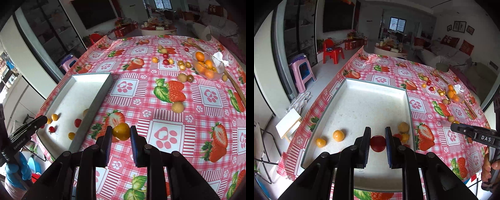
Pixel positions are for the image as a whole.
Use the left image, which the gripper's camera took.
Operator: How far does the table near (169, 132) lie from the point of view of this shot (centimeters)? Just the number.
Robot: 16.2
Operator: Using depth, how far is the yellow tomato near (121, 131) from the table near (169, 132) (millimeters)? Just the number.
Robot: 110
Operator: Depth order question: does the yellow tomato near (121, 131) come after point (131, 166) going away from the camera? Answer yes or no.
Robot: no
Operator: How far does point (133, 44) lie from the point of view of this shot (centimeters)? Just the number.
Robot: 45.3
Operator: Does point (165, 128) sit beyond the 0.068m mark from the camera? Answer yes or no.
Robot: yes
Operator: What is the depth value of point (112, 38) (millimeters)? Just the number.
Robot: 2403
